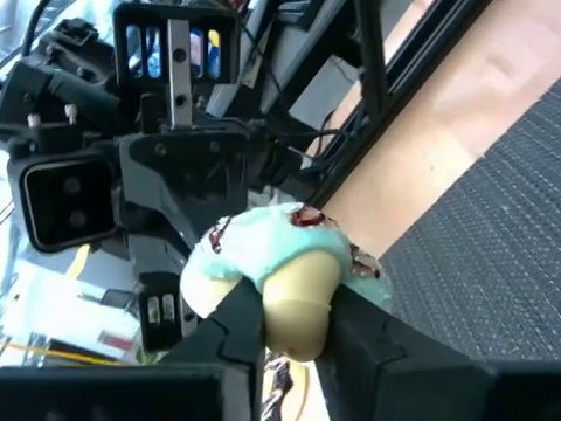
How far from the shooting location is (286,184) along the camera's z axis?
51.3 cm

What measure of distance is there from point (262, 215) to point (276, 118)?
2.215 feet

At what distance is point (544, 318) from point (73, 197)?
0.258 meters

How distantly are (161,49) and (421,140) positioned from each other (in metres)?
0.291

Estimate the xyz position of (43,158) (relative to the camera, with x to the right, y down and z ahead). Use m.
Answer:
(-0.111, -0.024, 0.168)

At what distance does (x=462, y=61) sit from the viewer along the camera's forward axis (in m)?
0.379

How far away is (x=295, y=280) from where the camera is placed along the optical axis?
0.088m

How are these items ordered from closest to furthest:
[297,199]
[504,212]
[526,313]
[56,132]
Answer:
[56,132] < [526,313] < [504,212] < [297,199]

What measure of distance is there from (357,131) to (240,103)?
16.41 inches

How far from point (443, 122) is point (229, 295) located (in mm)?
339

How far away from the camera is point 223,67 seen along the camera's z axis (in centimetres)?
17.9

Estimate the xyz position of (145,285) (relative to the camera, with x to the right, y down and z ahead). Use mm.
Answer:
(-70, 39, 191)

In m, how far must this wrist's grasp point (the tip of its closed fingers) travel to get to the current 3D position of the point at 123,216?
0.110

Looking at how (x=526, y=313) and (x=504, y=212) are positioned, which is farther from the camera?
(x=504, y=212)

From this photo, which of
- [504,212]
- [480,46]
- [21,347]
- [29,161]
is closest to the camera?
[29,161]

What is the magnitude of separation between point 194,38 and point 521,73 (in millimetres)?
264

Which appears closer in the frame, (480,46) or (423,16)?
(480,46)

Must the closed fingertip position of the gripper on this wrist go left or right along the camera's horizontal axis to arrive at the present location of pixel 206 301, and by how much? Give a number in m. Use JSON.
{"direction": "left", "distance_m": 0.023}

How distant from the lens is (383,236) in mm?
375

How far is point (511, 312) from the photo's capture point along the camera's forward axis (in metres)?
0.236

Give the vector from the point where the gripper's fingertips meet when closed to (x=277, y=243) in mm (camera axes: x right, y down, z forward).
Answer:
(-1, -12, -14)

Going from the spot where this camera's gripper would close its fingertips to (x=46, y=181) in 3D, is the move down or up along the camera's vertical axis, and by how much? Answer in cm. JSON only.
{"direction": "up", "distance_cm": 3.4}

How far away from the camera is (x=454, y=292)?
27.7 centimetres

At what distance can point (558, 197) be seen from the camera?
0.241 m

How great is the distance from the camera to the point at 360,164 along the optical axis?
474mm

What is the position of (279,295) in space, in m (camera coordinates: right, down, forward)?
(0.000, 0.019, 0.085)

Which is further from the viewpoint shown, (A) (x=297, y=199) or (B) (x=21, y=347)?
(B) (x=21, y=347)
